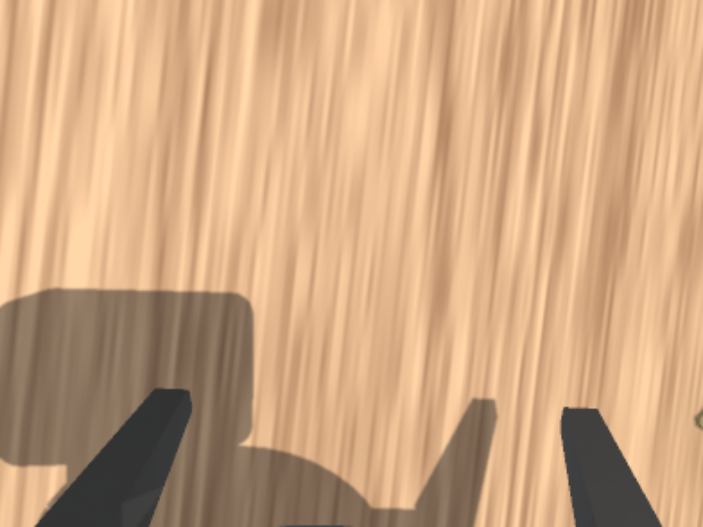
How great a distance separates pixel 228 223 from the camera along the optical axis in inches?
7.41

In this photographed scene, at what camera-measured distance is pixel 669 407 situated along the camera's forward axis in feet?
0.702

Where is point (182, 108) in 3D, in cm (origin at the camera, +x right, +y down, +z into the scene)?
(-4.4, -4.1, 18.5)

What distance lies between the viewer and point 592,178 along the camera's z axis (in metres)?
0.205

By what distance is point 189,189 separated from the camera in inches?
7.32

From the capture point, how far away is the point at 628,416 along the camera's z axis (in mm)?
212

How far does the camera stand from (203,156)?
0.186 metres

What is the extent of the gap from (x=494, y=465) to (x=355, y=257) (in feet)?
0.251

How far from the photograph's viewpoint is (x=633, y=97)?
206mm

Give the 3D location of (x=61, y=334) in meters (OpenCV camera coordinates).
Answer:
(-0.074, 0.018, 0.183)

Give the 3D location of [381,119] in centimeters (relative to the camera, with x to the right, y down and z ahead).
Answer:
(0.9, -4.1, 19.3)

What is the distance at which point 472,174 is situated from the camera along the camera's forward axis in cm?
19.9

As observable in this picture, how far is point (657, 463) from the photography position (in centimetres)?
21.4

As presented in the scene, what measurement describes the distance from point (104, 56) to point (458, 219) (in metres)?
0.104
